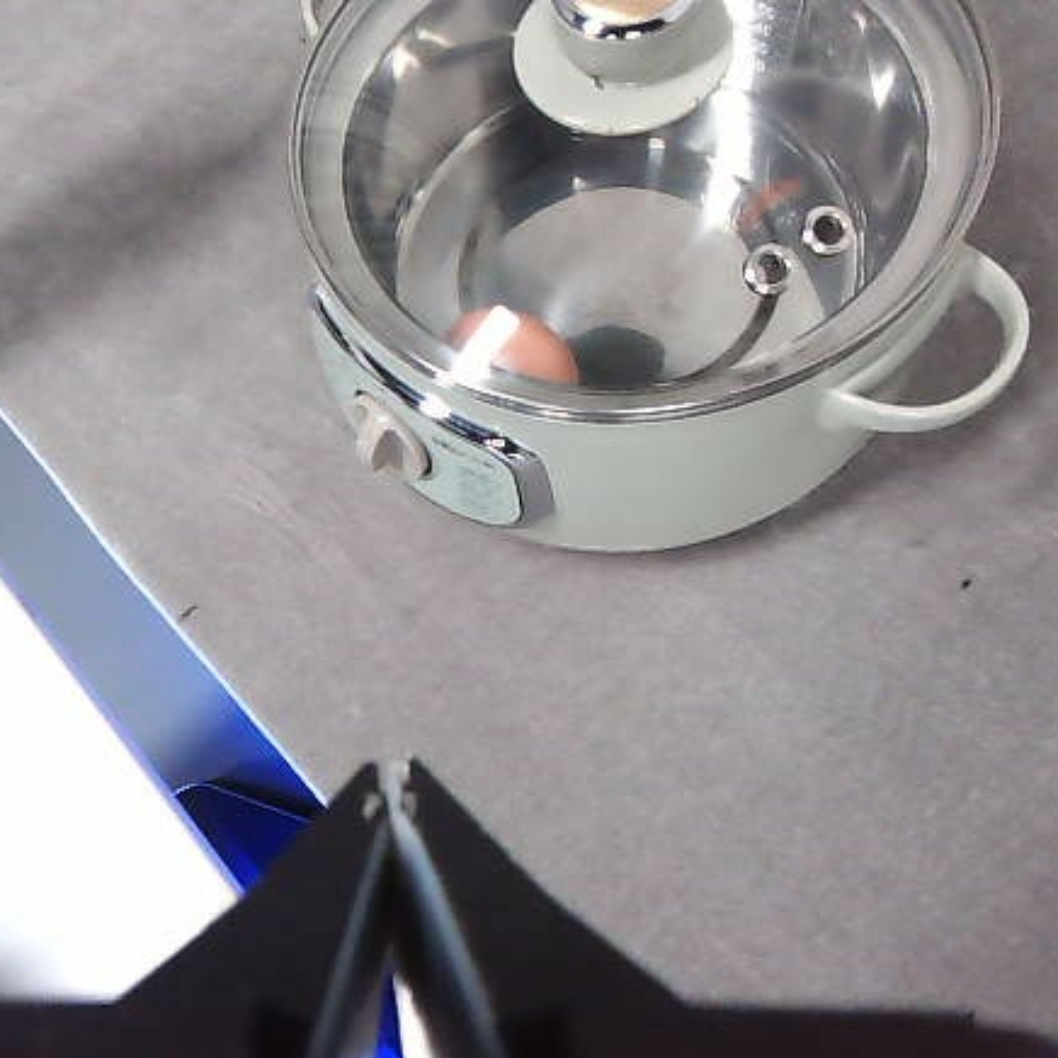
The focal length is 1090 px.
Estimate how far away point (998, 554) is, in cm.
44.5
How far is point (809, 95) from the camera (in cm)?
42.0
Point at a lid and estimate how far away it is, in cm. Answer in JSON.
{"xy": [641, 195], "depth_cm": 48.3}
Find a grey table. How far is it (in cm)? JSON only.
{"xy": [765, 753], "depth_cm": 43.5}
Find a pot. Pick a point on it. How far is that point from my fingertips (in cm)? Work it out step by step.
Where the fingertips would meet: at (391, 790), depth ≈ 13.4 cm
Pot: at (666, 474), depth ≈ 37.6 cm
Ahead = object depth - fingertip depth = 37.6 - 13.4 = 24.2 cm
Right of the fingertips ≈ 9.4 cm
Down from the fingertips ≈ -6.2 cm
Straight-line distance = √(ahead² + right² + down²) = √(24.2² + 9.4² + (-6.2)²) = 26.7 cm
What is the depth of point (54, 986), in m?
0.44
